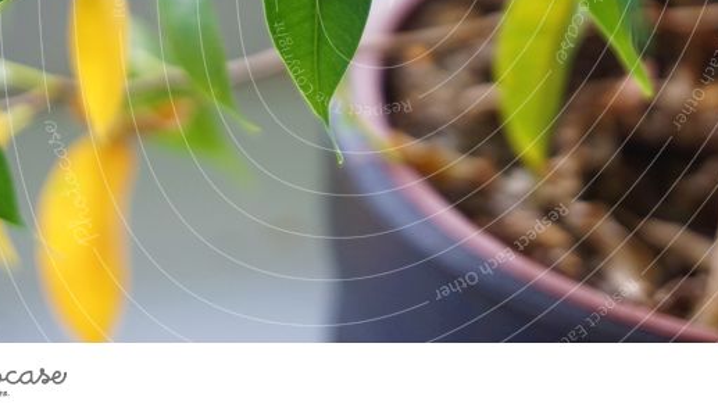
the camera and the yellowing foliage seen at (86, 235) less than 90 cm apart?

Yep.

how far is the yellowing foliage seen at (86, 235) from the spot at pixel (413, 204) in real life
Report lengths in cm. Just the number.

7.7

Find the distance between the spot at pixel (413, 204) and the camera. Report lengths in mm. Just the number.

376

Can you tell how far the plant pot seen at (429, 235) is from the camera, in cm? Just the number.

36.9

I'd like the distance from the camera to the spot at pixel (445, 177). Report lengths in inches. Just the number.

16.3

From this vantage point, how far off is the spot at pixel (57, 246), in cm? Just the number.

37.6

